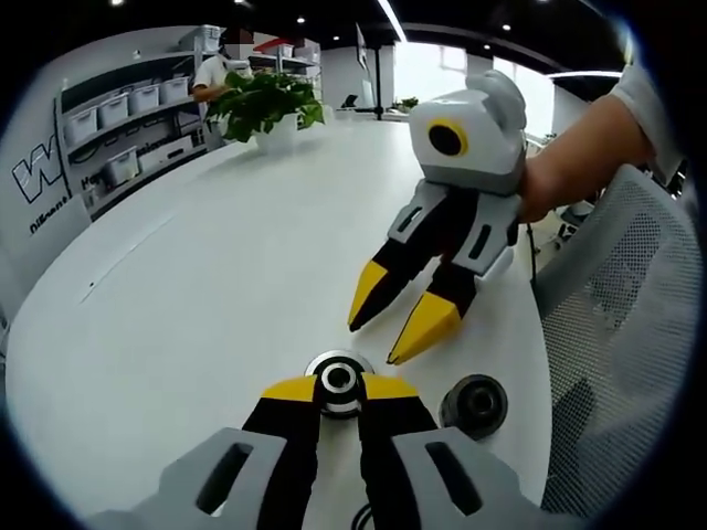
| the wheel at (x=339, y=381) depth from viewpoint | 0.125 meters |
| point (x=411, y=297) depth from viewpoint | 0.194 meters |
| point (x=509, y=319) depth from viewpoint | 0.169 meters |
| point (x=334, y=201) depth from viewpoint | 0.343 meters |
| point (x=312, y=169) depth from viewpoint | 0.485 meters |
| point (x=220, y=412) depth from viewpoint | 0.118 meters |
